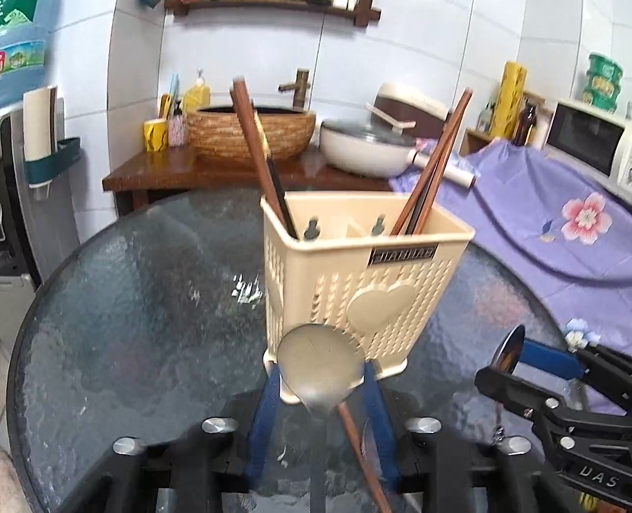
Prompt: How far off is the purple flowered cloth at (574, 253) from whoever took this picture? Tell me briefly.
Response: The depth is 59.2 centimeters.

Prompt: Camera-to-matt grey spoon at (319, 368) range? Tell me briefly.
Response: It's roughly 12.8 centimeters from the lens.

Prompt: Let me check the distance from the matt grey spoon at (319, 368) to the spot at (122, 228). Tell me briefly.
Response: approx 48.2 centimeters

Prompt: Of the two, the loose brown chopstick at (374, 478) and the woven basin at (288, 134), which one is farther back? Tell me briefly.
Response: The woven basin sits farther back.

Prompt: Say the depth of the spot at (512, 147). Tell me briefly.
Response: That's 91.5 centimeters.

Prompt: Along the viewing direction, how far away is the spot at (498, 280)? Tell me briefly.
Response: That's 47.2 centimeters.

Prompt: Please report the distance between the lens and the white pot at (364, 150). Tell me briefly.
Response: Around 76.4 centimeters.

